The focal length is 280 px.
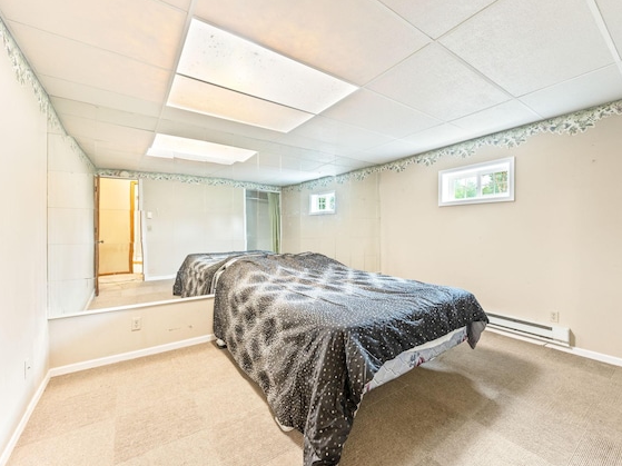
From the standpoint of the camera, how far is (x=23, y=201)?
5.63 ft

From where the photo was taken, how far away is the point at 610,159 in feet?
7.45

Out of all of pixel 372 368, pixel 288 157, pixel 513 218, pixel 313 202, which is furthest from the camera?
pixel 313 202

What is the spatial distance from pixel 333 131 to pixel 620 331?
10.2 ft

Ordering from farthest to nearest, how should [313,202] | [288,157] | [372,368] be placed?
[313,202], [288,157], [372,368]

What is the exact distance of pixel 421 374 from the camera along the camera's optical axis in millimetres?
2180

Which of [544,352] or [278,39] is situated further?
[544,352]

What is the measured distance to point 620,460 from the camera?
131 centimetres

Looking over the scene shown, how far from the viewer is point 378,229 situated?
4392mm

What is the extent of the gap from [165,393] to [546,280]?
3.49m

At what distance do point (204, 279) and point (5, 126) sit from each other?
183 cm

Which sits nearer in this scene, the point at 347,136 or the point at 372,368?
the point at 372,368

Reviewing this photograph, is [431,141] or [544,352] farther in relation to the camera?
[431,141]

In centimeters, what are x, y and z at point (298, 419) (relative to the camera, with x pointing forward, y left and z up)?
(149, 6, -100)

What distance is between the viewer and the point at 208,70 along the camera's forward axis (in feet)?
5.99

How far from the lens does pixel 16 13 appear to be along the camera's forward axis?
4.45 feet

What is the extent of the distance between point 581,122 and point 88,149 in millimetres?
4653

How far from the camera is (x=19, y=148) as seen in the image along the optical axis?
164 cm

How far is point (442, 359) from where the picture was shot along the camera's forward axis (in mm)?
2418

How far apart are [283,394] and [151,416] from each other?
846mm

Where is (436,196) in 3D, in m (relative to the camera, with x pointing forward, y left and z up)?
(3.59, -1.67, 0.49)

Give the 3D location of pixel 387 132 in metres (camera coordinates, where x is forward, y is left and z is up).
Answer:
(2.90, -0.82, 1.06)

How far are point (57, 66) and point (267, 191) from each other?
2.17 m
